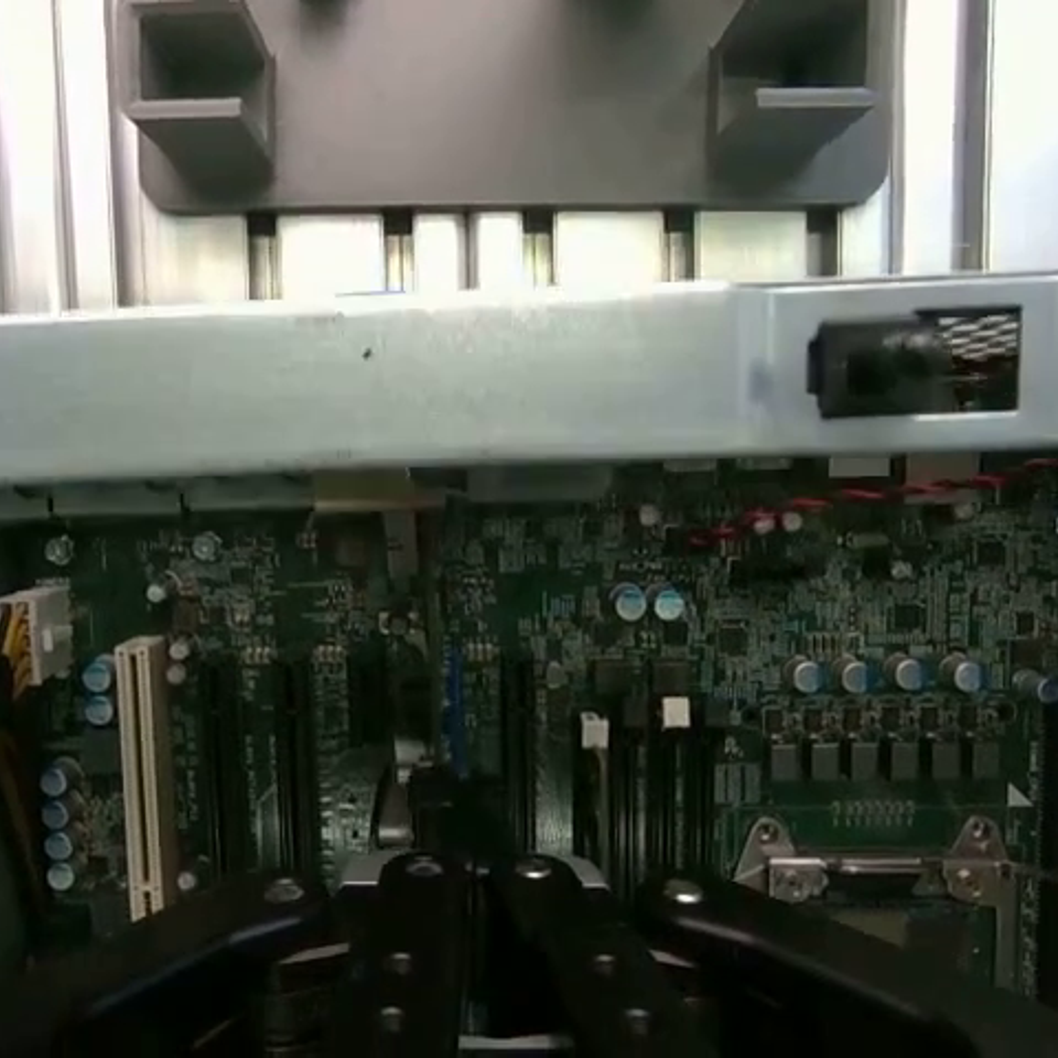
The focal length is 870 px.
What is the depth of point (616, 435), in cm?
8.3
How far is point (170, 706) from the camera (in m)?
0.239
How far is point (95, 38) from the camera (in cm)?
24.8
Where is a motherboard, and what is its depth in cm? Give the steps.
Position in the image: (774, 673)
Edges: (71, 668), (1041, 725)
Apparent size = √((1041 - 71)² + (725 - 668)²) = 972 px
Real size ≈ 26.2 cm
Depth = focal length · real size / apparent size = 870 · 26.2 / 972 = 23.5 cm
